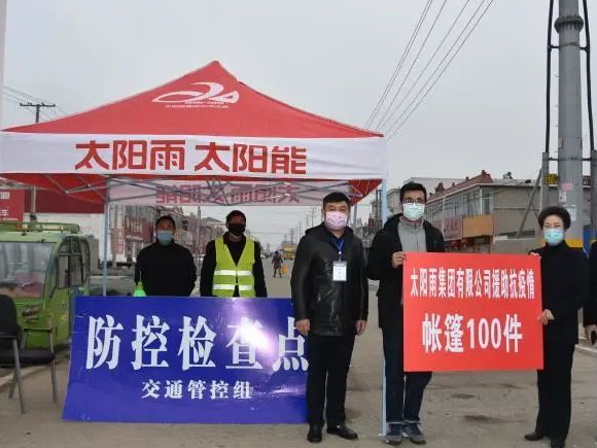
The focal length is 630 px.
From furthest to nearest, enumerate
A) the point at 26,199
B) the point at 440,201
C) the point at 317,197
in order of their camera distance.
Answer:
the point at 440,201 > the point at 26,199 > the point at 317,197

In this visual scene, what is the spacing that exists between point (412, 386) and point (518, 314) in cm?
104

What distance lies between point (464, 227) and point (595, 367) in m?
36.6

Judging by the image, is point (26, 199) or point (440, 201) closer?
point (26, 199)

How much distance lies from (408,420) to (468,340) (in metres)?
0.83

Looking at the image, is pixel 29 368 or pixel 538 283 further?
pixel 29 368

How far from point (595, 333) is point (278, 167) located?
302 cm

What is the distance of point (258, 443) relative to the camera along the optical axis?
16.6ft

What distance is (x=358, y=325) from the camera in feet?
17.0

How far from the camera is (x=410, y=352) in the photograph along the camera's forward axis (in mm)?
4875

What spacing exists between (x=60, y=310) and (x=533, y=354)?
7.35 meters

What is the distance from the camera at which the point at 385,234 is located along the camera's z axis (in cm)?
508

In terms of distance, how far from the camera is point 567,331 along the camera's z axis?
16.3 feet

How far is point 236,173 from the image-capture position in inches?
214

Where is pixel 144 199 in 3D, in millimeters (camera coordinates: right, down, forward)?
(-2169, -347, 8949)

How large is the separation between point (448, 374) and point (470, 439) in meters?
3.12

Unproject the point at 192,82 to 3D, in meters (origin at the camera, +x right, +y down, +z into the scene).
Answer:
(-1.01, -1.35, 6.09)

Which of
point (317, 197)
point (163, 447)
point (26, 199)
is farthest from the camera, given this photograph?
point (26, 199)

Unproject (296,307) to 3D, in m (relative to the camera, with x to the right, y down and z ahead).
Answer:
(-0.01, 0.67, 5.02)

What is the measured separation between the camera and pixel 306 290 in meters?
5.09

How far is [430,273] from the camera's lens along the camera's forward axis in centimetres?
496

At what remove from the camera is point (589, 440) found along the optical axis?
517 cm

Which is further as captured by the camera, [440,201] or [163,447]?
[440,201]
